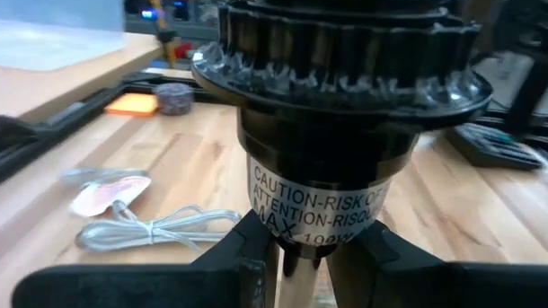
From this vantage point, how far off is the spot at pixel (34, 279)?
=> Estimated at 3.6 centimetres.
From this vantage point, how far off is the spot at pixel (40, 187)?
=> Estimated at 25.9 centimetres.
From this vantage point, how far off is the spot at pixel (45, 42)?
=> Estimated at 48.5 centimetres.
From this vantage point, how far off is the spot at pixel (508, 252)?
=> Estimated at 24.8 centimetres.
